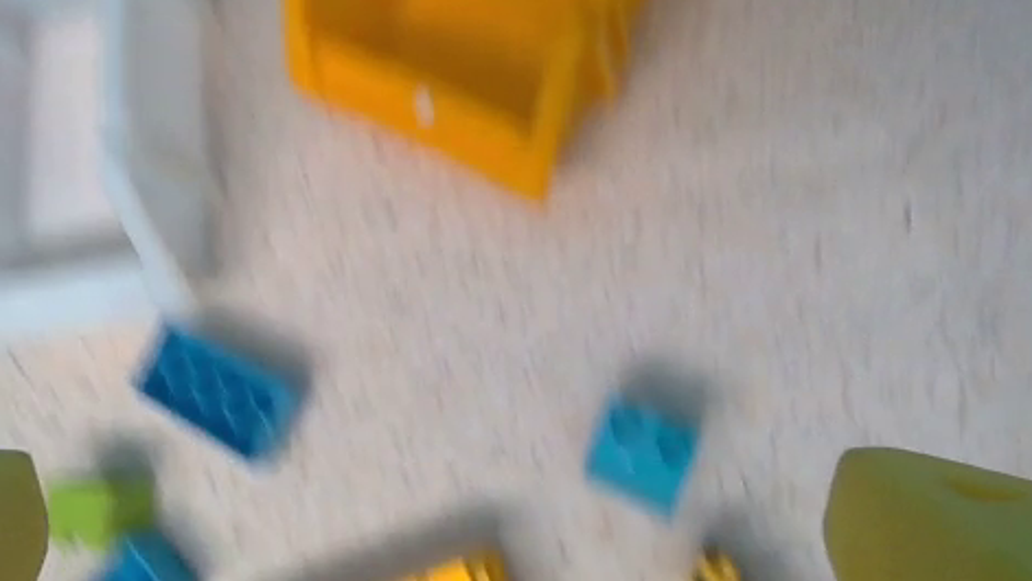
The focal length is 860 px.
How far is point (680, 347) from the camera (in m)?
0.308
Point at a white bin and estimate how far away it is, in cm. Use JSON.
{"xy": [38, 198], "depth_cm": 40.9}
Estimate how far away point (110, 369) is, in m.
0.374
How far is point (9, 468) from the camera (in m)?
0.087
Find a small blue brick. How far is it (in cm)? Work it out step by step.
Pixel: (643, 450)
Opposite edges: (596, 433), (686, 474)
Size in pixels = √((686 - 596)² + (474 - 433)²) = 99 px
Real size ≈ 3.1 cm
Distance from the camera = focal length × real size / size in pixels = 860 × 3.1 / 99 = 26.9 cm
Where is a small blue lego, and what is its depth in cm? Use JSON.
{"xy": [150, 579], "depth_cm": 32.3}
